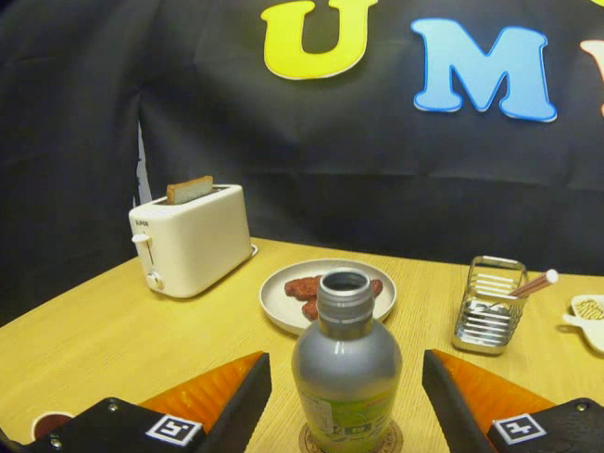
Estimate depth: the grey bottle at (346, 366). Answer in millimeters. About 122 millimeters from the camera.
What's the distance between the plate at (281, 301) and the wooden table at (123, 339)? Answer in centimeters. It's about 25.8 centimeters.
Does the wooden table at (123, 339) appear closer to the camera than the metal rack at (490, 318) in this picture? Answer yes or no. No.
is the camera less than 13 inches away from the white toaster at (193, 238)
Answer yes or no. No.
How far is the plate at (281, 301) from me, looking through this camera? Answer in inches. Roughly 16.7 inches.
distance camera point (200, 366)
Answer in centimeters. I'd say 31.1 centimeters.
